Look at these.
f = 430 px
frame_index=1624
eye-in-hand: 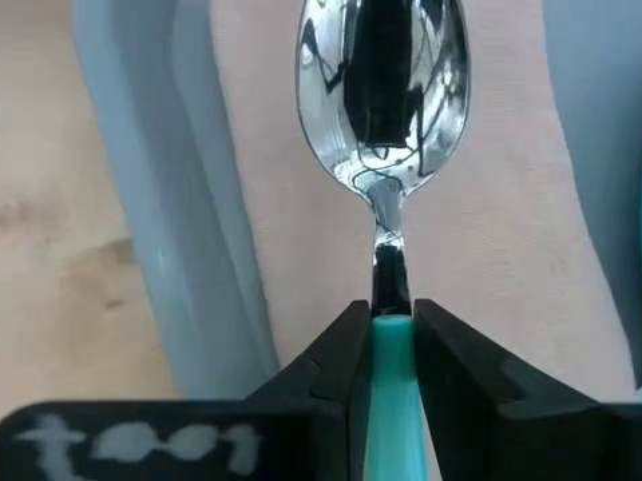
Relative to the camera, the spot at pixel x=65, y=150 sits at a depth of 13 cm.
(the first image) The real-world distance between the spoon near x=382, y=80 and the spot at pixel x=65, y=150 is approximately 10 cm.
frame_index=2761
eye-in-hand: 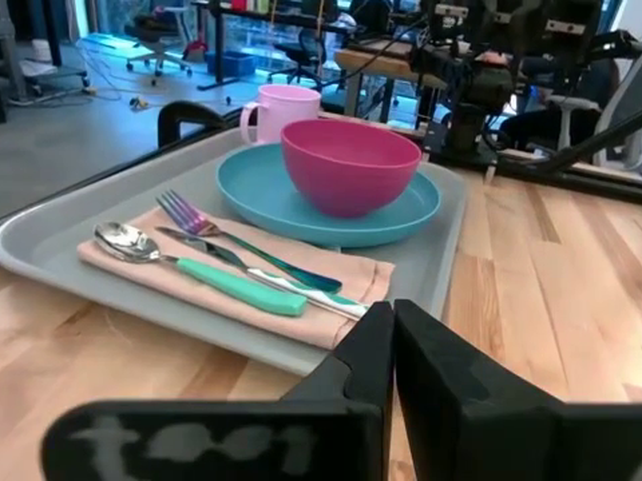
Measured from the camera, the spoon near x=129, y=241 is 38 cm away.
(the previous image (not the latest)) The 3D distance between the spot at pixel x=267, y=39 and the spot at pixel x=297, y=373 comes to 12 cm.
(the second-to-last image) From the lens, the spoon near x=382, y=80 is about 10 cm away.
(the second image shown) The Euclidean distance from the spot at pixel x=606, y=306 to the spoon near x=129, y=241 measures 44 cm.
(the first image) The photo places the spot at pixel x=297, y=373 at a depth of 7 cm.
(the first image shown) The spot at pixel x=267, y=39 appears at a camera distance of 15 cm.
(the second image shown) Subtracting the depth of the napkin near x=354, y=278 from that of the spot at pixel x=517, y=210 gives 19 cm.
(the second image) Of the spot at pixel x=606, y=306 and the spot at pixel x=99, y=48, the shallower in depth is the spot at pixel x=606, y=306.
